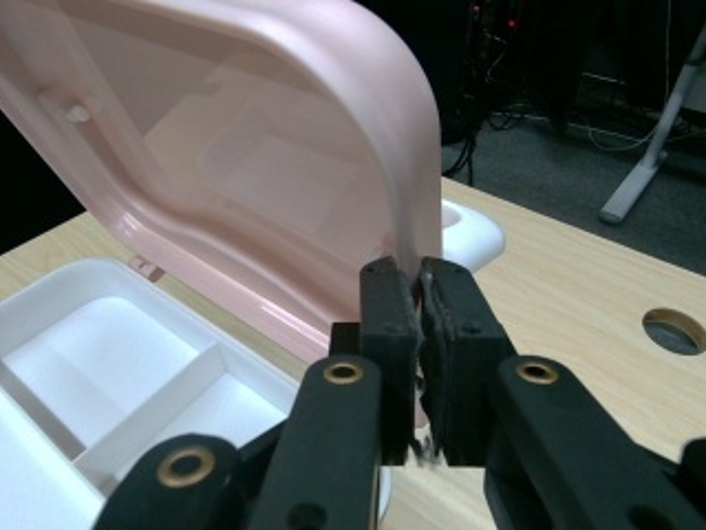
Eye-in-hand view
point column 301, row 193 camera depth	7.7 inches.
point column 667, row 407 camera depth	13.0 inches.
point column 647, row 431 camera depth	12.6 inches.
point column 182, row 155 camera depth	9.2 inches.
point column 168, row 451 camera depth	2.4 inches.
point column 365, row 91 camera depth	3.5 inches.
